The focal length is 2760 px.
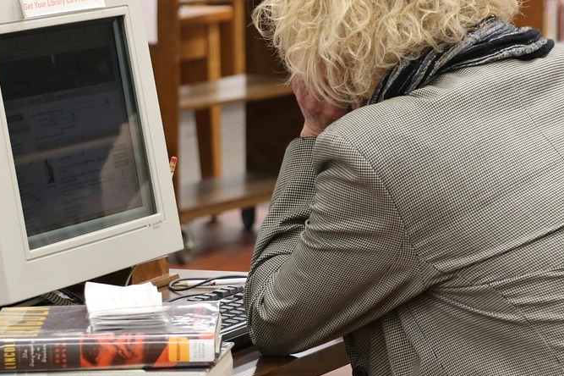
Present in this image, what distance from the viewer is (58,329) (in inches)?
119

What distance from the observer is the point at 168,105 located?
11.2 metres

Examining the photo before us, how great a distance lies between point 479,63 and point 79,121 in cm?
65

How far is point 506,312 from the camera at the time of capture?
314 centimetres

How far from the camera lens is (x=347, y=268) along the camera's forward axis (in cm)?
322

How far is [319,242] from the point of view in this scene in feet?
10.7

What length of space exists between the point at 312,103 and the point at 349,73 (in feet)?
0.50

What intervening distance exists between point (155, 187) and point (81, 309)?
0.74m

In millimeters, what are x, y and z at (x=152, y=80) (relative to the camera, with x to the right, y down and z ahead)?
(-188, -155, 4009)

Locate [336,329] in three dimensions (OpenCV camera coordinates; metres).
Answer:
(0.07, 0.17, 3.33)

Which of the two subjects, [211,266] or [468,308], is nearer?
[468,308]

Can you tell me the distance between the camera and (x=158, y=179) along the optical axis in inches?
157

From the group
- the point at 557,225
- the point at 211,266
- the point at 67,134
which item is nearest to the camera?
the point at 557,225

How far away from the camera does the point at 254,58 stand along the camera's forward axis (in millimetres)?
13799

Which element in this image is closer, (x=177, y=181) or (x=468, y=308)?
(x=468, y=308)

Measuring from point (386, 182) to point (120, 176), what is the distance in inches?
33.1

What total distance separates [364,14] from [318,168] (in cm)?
21

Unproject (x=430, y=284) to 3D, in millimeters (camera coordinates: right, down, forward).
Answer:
(172, 111, 3195)

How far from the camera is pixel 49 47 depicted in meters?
3.66

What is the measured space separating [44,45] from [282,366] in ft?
1.84

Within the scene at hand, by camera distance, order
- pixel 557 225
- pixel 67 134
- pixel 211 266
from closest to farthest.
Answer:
1. pixel 557 225
2. pixel 67 134
3. pixel 211 266

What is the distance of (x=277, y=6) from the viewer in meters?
3.56

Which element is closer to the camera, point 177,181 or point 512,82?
point 512,82
